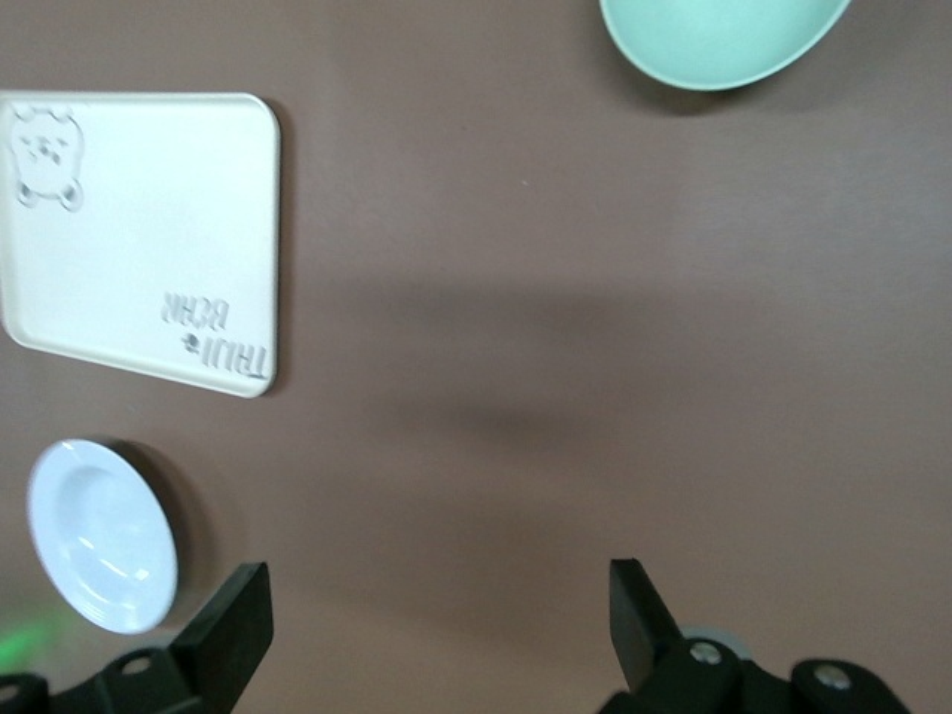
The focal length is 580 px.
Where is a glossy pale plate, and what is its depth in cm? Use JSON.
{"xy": [708, 45], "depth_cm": 35.1}
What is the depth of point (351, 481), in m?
0.518
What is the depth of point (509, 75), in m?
0.409
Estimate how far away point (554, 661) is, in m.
0.472
